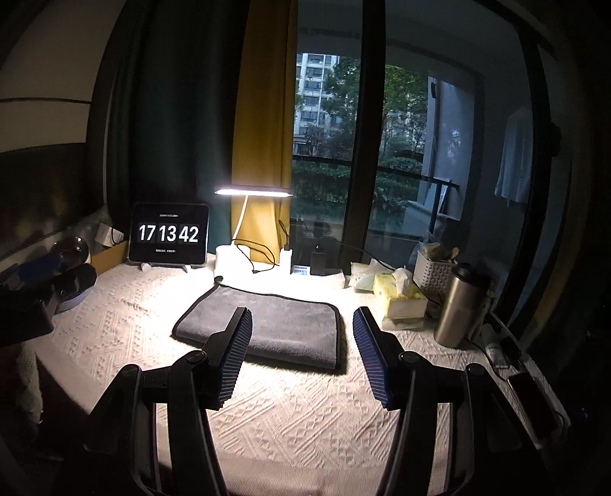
Tell me the distance between the camera and the spot at (411, 168). Report lengths in centimetres. Digits only.
=> 208.6
Need depth of the spot at (201, 221) from the camera. Report lengths in centimetres. Digits only.
=> 63.6
Please estimate how far the spot at (427, 376) lies from the spot at (411, 168). Report lengths in centimetres. Digits only.
=> 243.7
Find the distance between the spot at (134, 321) and the camera. Report lengths in centimetres. Digits only.
=> 36.7
Depth-wise, the spot at (278, 280) or the spot at (305, 408): which comes first?
=> spot at (305, 408)
